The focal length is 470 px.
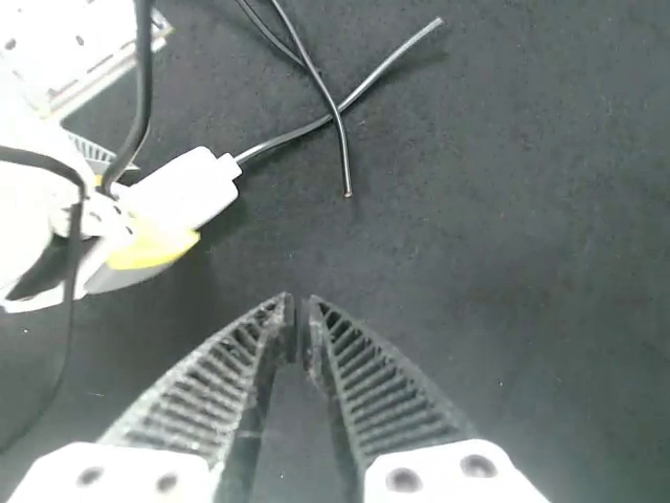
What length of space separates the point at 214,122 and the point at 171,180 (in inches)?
1.82

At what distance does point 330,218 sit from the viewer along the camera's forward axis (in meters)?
0.24

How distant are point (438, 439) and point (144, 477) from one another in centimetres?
4.8

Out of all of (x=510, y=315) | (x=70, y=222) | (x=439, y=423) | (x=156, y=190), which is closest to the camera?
(x=439, y=423)

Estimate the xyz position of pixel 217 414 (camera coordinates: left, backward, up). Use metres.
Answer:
(0.021, -0.089, -0.032)

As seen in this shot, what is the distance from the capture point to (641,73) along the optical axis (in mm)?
256

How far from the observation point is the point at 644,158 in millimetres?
251

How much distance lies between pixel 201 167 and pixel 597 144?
0.669ft

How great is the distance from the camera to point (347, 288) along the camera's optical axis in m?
0.24

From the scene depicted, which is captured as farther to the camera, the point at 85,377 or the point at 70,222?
the point at 85,377

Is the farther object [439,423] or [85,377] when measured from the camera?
[85,377]

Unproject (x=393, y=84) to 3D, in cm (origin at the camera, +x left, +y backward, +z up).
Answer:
(-3.4, -25.2, 8.5)

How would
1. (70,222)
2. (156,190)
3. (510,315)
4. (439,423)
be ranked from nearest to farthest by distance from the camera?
(439,423) → (70,222) → (156,190) → (510,315)

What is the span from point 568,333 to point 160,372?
20.6cm

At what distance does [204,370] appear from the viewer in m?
0.10

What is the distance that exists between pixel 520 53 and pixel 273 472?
0.25 metres

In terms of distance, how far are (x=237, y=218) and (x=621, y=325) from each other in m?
0.20

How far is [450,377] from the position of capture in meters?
0.24

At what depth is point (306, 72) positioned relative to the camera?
0.25 meters

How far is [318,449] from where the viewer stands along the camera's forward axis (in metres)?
0.23

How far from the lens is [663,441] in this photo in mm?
238

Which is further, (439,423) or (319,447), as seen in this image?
(319,447)

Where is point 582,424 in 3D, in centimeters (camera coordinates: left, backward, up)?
(-12.7, -23.8, -9.0)
